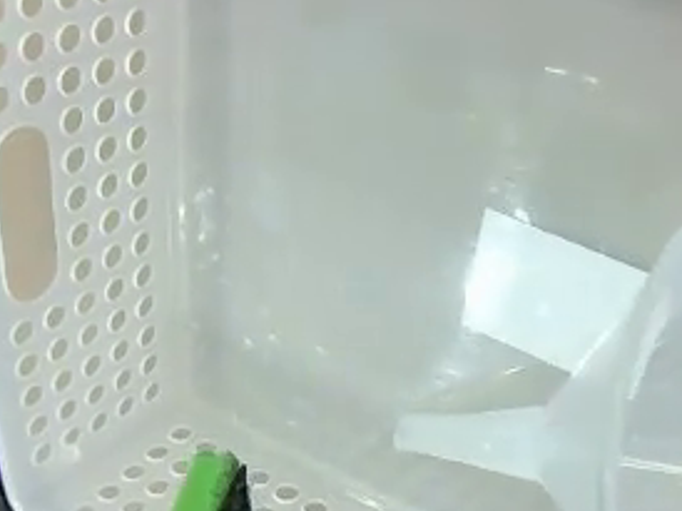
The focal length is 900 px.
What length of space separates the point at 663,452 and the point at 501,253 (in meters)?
0.066

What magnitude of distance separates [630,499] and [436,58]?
0.123 metres

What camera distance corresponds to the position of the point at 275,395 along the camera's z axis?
0.974 feet

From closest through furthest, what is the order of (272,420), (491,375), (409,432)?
1. (491,375)
2. (409,432)
3. (272,420)

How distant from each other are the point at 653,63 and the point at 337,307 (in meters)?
0.121

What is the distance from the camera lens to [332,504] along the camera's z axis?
290 mm

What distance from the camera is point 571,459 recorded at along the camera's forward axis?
233mm

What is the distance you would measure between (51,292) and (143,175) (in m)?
0.047

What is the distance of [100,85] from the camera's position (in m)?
0.253

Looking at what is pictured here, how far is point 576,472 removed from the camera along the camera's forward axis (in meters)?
0.233

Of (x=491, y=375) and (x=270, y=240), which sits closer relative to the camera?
(x=491, y=375)

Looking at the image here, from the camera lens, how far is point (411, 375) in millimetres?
258

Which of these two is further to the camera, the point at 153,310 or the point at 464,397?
the point at 153,310

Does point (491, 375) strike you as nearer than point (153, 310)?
Yes

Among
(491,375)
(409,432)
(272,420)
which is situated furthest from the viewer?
(272,420)

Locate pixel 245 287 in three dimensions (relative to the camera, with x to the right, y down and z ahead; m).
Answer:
(-0.031, 0.010, 0.287)

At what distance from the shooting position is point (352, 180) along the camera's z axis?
0.246m

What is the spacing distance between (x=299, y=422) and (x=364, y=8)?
140 millimetres

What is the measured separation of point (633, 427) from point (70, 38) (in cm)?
18.2

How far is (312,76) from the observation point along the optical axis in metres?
0.241

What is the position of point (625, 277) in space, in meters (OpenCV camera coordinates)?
(0.068, 0.005, 0.206)

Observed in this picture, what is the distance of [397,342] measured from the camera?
25.7 cm

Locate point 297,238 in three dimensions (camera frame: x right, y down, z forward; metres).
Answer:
(-0.013, -0.005, 0.265)
